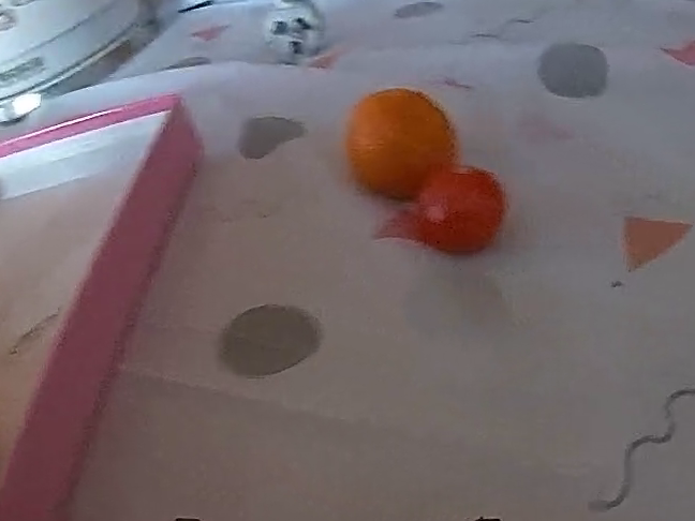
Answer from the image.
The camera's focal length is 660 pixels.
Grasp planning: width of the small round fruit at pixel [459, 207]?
Approximately 2.9 centimeters
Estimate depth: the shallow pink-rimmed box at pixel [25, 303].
Approximately 23.6 centimeters
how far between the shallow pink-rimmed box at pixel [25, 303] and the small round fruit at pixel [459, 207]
Approximately 16.5 centimeters
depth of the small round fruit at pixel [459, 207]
Approximately 19.8 centimeters
